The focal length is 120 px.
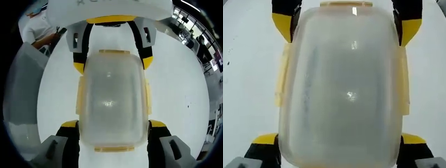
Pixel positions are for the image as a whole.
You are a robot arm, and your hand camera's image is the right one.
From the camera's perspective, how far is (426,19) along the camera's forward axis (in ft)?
0.562

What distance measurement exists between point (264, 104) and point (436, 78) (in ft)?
1.004

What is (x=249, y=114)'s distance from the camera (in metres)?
0.185

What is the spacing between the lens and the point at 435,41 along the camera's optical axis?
0.158m

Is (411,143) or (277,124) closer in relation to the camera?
(411,143)

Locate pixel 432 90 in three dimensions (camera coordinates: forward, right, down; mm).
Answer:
(143, 160, 12)

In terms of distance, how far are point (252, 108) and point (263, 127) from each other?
0.044m

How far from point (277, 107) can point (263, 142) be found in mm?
108

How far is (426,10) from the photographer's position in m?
0.176

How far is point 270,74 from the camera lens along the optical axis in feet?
0.630

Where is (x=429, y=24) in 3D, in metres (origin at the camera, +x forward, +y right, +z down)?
(0.168, 0.206, -0.131)

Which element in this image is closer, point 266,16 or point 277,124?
point 277,124

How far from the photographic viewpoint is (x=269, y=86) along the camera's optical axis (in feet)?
0.614

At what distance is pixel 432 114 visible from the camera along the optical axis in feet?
0.444

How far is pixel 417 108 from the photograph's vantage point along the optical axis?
143 mm

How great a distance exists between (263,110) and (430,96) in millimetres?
287

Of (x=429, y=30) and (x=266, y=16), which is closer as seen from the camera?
(x=429, y=30)

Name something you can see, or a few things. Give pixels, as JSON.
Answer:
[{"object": "white bench", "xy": [231, 90]}, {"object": "clear container", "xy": [342, 96]}, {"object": "yellow latches", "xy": [284, 82]}]
